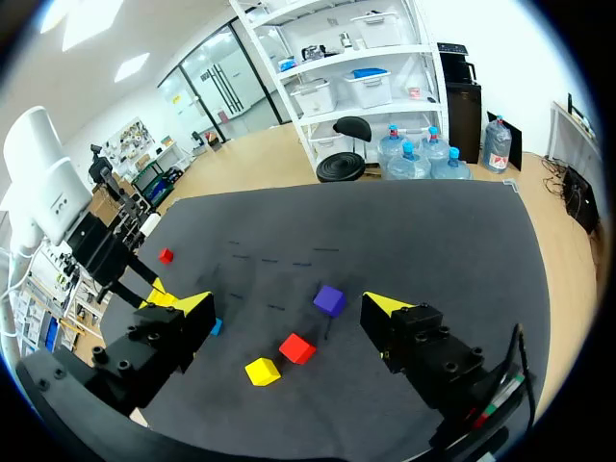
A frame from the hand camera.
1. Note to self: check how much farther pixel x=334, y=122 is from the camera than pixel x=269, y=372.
roughly 138.5 cm
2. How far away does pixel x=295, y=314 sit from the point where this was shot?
roughly 28.3 cm
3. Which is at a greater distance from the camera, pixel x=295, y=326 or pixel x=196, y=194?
pixel x=196, y=194
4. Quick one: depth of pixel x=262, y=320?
roughly 29.4 cm
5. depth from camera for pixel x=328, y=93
roughly 121.0 cm
